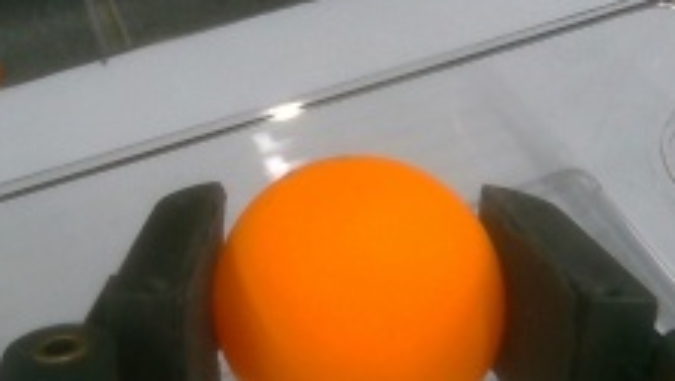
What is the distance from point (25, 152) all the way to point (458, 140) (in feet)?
0.514

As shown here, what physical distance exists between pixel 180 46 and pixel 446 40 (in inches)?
4.35

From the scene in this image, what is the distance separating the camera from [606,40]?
184 millimetres

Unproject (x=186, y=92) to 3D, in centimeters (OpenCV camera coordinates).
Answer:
(-5.9, -3.8, 25.3)

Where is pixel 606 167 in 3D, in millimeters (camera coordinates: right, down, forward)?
(90, -8, 228)

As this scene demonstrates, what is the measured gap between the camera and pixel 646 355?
0.229ft

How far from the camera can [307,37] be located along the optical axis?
10.82 inches

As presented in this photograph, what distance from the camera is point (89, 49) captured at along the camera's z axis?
118.3 centimetres

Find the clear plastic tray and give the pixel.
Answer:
(585, 101)

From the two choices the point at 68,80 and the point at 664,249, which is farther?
the point at 68,80

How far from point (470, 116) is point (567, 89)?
51 mm

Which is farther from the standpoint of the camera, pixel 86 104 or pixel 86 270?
pixel 86 104

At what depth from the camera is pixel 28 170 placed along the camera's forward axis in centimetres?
22.7

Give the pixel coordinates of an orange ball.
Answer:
(355, 294)

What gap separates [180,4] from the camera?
126.7cm

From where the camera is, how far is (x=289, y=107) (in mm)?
152

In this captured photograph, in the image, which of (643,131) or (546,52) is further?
(643,131)

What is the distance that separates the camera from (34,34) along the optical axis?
3.908ft
